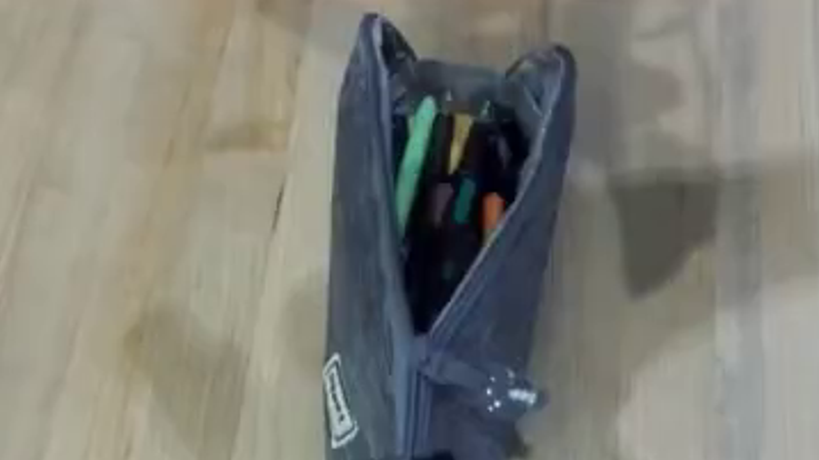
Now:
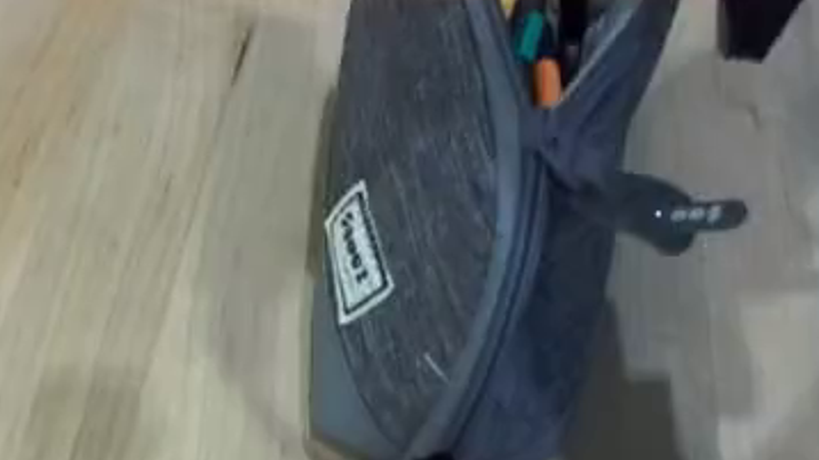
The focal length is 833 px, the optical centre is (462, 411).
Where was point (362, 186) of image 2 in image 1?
[338, 357]
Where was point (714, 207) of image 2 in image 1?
[533, 392]
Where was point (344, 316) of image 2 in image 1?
[335, 443]
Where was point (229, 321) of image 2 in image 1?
[278, 426]
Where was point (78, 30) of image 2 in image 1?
[166, 207]
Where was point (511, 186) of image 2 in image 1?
[401, 393]
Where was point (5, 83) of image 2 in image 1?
[124, 260]
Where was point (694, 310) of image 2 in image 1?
[610, 381]
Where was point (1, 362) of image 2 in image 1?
out of view
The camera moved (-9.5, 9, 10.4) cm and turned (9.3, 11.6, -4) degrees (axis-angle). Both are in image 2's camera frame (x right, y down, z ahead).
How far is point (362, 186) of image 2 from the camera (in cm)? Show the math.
In image 1: (338, 357)
Lens distortion: small
With the camera's turn undone = (338, 357) rotated by (-9.3, -11.6, 4) degrees = (157, 478)
Shift in y = 478 - 186 = 292 px
Pixels from centre = 478 - 411 = 67 px
Depth = (focal length * move down - pixels from centre * move ahead) / shift = (833 * 9 - 67 * 10.4) / 292 = (7497 - 696.8) / 292 = 6800.2 / 292 = 23.3 cm
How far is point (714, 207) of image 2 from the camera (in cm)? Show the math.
In image 1: (533, 392)
Lens distortion: small
With the camera's turn undone = (533, 392) rotated by (-9.3, -11.6, 4) degrees = (360, 528)
Shift in x = 360 - 714 = -354 px
Pixels from centre = 360 - 462 = -102 px
Depth = (focal length * move right - pixels from centre * move ahead) / shift = (833 * (-9.5) - (-102) * 10.4) / (-354) = (-7913.5 - (-1060.8)) / (-354) = -6852.7 / (-354) = 19.4 cm
